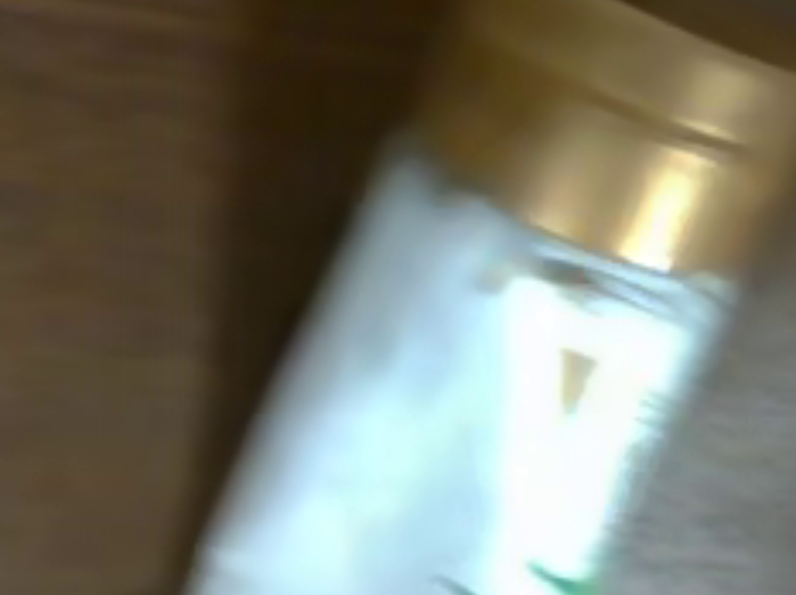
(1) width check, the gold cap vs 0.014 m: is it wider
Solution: yes
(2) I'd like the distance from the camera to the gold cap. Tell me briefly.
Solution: Maybe 0.122 m.
